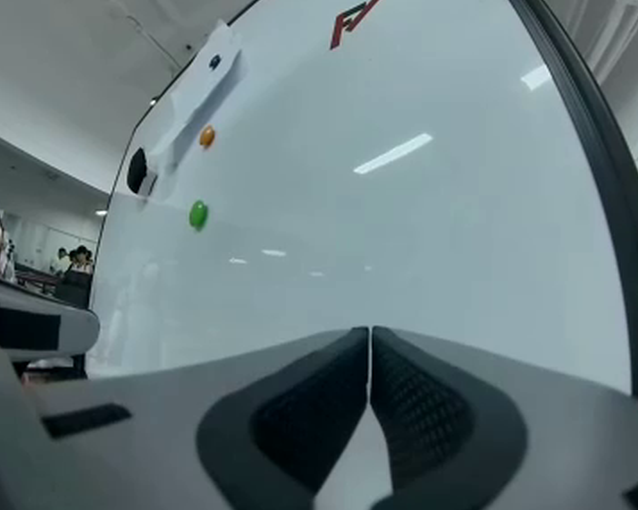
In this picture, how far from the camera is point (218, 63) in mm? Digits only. 429
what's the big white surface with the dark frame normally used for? writing and drawing with markers
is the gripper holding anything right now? no, there's nothing visible between its fingers.
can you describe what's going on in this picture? a gripper with dark textured fingertips is in front of a big whiteboard in a bright indoor room. the board has a few colorful round pieces, a sheet of paper and a dark eraser-like thing on its left side, plus some red and black lettering at the top. a few people are visible in the background at the far left.
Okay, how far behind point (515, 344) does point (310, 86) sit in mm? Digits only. 124
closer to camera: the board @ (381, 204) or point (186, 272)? board @ (381, 204)
